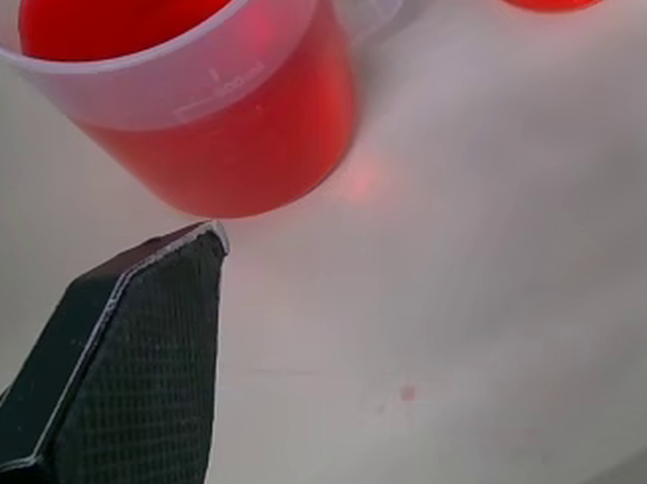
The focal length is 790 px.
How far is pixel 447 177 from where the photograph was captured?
10.11 inches

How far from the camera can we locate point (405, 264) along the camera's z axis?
251 mm

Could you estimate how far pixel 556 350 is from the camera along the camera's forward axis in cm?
23.4

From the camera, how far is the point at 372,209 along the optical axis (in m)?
0.259

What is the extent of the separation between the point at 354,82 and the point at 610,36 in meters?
0.092

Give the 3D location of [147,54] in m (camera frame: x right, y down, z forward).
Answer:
(-0.037, -0.040, 0.169)

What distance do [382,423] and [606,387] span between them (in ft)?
0.220

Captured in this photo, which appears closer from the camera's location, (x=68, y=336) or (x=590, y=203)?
(x=68, y=336)

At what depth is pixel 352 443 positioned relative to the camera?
0.237 meters

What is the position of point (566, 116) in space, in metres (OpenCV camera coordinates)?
(0.083, -0.043, 0.258)

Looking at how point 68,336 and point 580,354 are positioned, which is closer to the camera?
point 68,336

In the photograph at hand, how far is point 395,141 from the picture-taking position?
0.866 ft

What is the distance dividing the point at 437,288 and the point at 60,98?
0.401 feet

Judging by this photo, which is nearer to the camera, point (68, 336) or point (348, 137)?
point (68, 336)

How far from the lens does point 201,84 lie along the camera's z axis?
0.184 meters

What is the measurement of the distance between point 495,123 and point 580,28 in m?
0.050

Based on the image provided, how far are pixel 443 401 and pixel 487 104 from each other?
10.1 cm

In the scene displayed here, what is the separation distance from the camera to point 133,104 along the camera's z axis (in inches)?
7.48

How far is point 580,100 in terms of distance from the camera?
259mm

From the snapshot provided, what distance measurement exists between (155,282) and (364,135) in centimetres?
19.1

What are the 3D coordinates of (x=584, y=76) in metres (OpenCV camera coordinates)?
(0.090, -0.057, 0.262)
